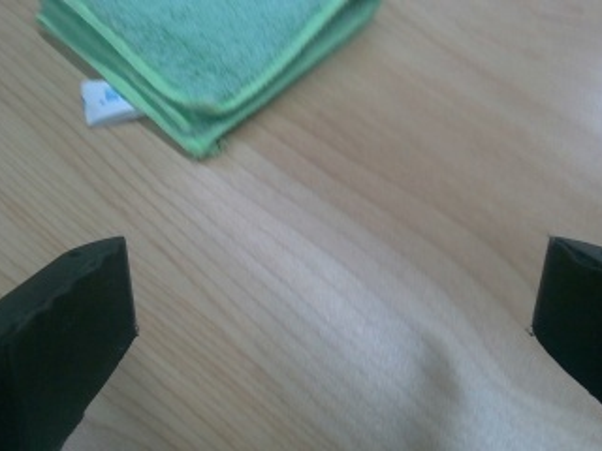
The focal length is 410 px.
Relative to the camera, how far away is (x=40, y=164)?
16.3cm

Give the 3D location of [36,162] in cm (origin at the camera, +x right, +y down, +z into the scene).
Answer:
(-10.7, -2.6, 16.4)

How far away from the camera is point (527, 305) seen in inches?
5.40

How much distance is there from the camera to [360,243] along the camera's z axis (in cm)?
14.8

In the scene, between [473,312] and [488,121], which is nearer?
[473,312]

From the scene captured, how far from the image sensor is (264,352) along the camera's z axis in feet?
0.426

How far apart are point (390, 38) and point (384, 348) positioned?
0.486ft

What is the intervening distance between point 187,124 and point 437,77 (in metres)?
0.114

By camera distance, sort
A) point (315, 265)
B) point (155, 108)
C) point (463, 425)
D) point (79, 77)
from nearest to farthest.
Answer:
point (463, 425) → point (315, 265) → point (155, 108) → point (79, 77)

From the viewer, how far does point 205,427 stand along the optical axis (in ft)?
0.392

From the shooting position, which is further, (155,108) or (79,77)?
(79,77)

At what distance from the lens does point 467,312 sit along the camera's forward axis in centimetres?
13.6

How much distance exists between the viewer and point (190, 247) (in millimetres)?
147

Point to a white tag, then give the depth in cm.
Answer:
[106, 104], 17.1 cm

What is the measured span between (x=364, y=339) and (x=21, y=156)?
153 millimetres

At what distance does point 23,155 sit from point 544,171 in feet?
0.691

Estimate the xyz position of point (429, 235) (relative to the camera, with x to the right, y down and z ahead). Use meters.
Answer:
(0.047, 0.004, 0.149)

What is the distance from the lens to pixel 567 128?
172 mm
